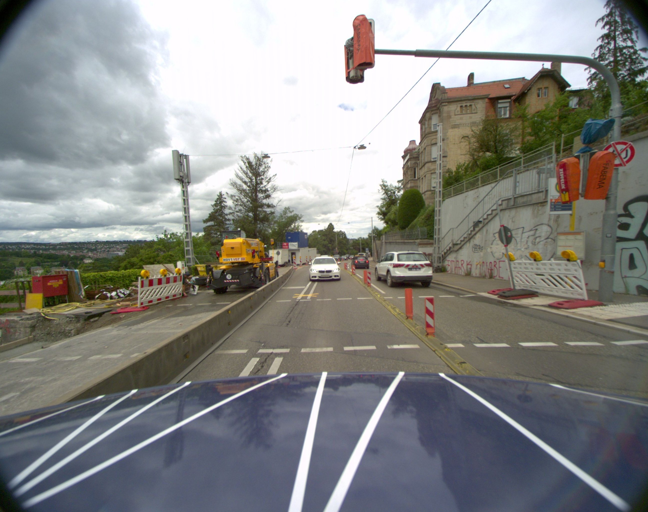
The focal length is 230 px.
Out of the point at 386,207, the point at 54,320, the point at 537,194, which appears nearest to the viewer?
the point at 54,320

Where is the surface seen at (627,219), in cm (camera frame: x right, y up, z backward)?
(805, 105, -606)

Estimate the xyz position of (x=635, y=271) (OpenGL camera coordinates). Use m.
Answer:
(7.89, -0.32, -5.78)

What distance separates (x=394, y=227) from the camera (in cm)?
3481

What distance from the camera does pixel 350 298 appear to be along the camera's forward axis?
346 inches

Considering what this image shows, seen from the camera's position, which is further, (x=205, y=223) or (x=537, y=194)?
(x=205, y=223)

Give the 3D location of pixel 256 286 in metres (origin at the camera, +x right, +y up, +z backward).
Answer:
(-2.92, -1.18, -9.60)

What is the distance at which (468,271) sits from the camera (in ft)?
40.7

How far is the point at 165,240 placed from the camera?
44.3 meters

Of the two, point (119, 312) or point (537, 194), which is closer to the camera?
point (119, 312)

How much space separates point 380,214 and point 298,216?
75.1ft

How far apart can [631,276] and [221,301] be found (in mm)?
12474

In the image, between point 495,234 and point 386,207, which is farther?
point 386,207

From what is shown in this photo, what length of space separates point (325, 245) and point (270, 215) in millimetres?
42551

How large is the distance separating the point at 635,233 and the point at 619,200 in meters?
1.00

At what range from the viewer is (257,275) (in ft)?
32.7

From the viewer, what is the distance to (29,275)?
31.2 ft

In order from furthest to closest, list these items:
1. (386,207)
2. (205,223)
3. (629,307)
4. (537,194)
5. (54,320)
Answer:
(386,207) > (205,223) > (537,194) > (54,320) > (629,307)

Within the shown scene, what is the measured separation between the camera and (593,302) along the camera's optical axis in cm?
605

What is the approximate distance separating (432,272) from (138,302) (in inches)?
449

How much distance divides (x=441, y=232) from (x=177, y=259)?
21.5m

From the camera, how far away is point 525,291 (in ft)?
23.0

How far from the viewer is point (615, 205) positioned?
6.29m
